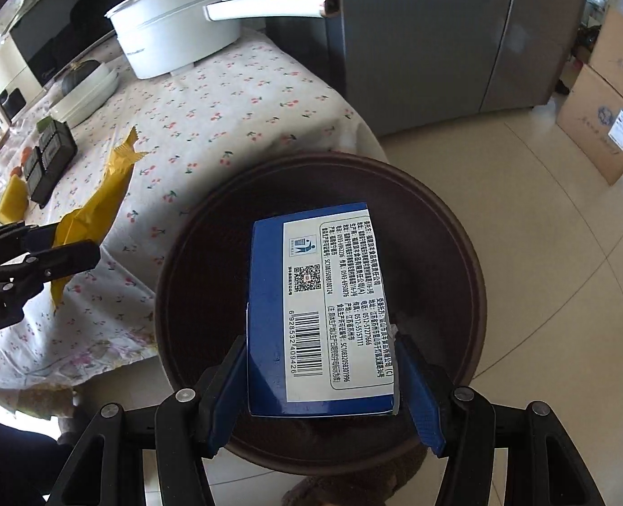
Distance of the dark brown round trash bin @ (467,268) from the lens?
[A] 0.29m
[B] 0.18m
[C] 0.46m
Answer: B
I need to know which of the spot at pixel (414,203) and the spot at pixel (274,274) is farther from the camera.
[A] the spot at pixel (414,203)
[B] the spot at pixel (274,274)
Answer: A
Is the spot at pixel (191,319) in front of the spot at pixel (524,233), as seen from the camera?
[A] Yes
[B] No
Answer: A
